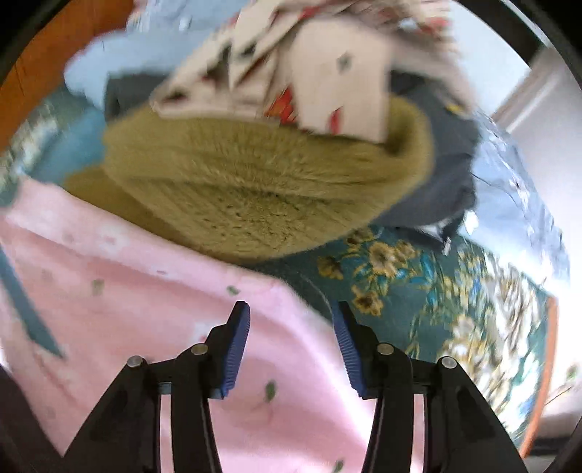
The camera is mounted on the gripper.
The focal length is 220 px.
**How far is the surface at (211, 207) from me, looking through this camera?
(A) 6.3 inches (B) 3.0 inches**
(A)

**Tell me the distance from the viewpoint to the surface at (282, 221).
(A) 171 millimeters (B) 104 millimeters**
(A)

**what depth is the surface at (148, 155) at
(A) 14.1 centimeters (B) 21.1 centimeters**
(A)

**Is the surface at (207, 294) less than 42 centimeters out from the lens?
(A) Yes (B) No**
(A)

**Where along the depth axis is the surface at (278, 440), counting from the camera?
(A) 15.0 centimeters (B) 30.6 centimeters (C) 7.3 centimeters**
(A)

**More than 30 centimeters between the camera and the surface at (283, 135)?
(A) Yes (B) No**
(B)

